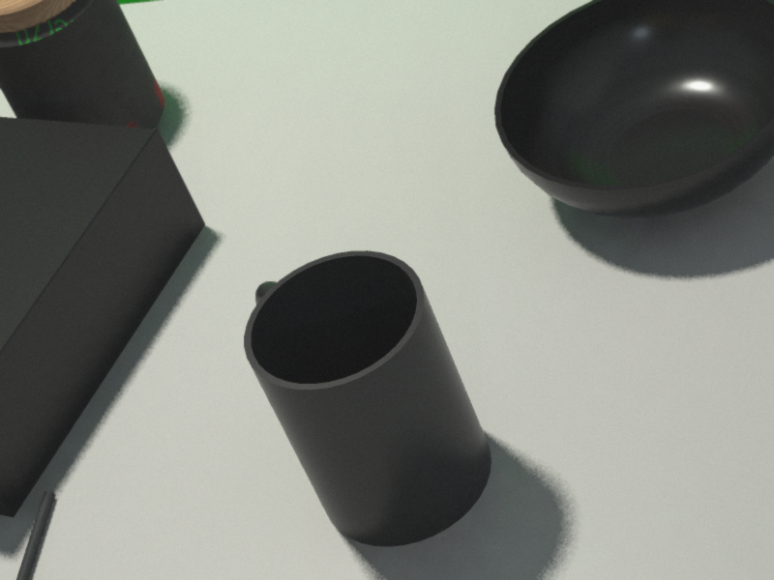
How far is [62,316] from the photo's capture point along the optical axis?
3.225 feet

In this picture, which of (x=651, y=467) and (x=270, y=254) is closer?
(x=651, y=467)

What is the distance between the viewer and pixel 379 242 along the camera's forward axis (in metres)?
1.026

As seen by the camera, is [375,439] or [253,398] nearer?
[375,439]

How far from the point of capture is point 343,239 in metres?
1.036

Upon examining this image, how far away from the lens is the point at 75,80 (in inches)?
43.03

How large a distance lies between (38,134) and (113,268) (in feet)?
0.303

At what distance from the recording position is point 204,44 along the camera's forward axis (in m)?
1.191

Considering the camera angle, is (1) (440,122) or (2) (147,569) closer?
(2) (147,569)

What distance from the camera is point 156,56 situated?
1.197 m

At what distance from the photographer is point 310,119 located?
1.112 m

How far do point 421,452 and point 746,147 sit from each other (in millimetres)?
203

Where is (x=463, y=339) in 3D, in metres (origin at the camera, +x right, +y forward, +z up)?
(0.035, 0.961, -0.023)

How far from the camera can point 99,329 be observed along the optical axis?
3.307ft

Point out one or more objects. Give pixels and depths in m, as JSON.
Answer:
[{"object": "mug", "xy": [380, 420], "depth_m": 0.835}]

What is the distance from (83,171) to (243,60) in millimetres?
173

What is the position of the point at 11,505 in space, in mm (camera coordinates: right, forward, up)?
(-171, 965, -98)

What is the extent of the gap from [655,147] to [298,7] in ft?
0.885
